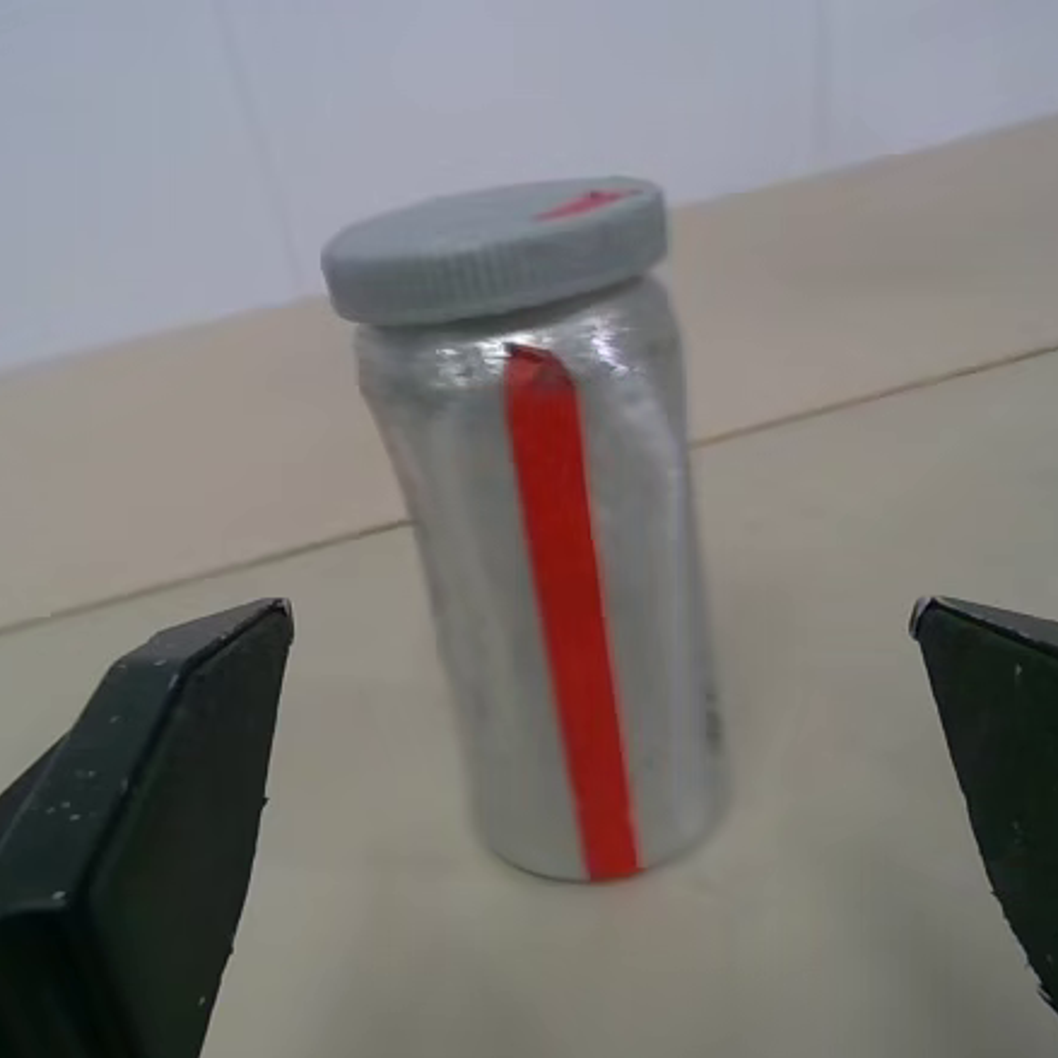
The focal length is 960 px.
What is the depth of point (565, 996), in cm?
15.9
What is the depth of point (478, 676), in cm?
16.6
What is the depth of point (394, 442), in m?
0.152
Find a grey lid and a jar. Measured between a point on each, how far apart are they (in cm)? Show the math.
Grey lid: pixel (495, 242), depth ~ 13.2 cm
Jar: pixel (562, 555), depth ~ 15.0 cm
Difference in the image plane ~ 4.4 cm
Depth difference = 15.0 - 13.2 = 1.8 cm
Straight-line distance = sqrt(difference in the image plane**2 + depth difference**2) = sqrt(4.4**2 + 1.8**2) = 4.8 cm
